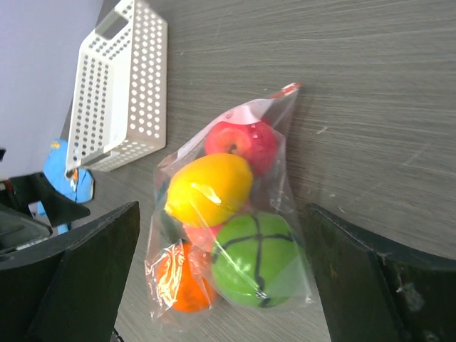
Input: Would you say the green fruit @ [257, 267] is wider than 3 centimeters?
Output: Yes.
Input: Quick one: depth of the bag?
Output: 23.1 centimeters, roughly.
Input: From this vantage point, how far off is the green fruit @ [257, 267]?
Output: About 21.2 centimeters from the camera.
